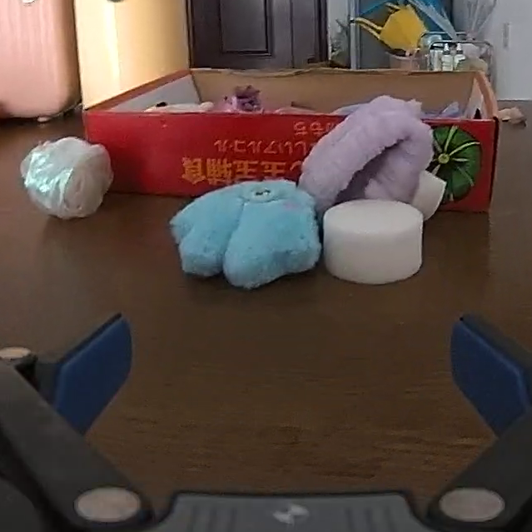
> left or right: which way must the box at x=164, y=152 shift to be centred horizontally in the frame?
right
> Which direction on screen, down or up, brings the box at x=164, y=152 to the white round sponge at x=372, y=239?
down
> Is the white round sponge too wide to fit in the gripper, which opens to 8 cm? Write 1 for yes and 0 for no.
0
> Toward which side of the frame must the blue plush toy be moved to get to the white round sponge? Say left or right.
right
> Is the blue plush toy over 16 cm across? Write 1 for yes and 0 for no.
0
